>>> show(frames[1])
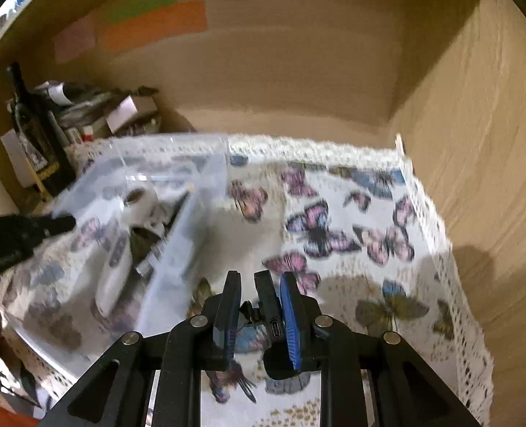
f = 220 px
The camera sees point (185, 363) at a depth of 5.5 cm.
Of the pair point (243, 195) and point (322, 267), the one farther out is point (243, 195).
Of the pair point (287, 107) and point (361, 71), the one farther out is point (287, 107).
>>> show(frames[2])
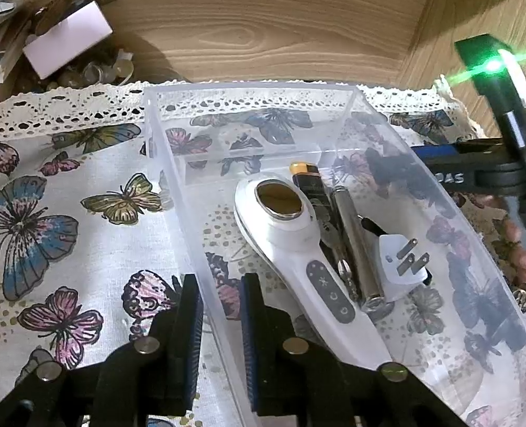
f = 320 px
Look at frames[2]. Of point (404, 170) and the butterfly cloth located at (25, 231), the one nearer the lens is the butterfly cloth located at (25, 231).
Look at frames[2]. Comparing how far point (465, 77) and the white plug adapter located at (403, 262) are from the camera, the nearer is the white plug adapter located at (403, 262).
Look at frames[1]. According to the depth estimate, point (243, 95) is 35.0 cm from the camera.
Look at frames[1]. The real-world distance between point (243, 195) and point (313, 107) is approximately 21.1 cm.
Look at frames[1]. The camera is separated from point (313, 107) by 35.0 cm.
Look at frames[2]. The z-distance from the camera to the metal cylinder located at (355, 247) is 19.6 cm.
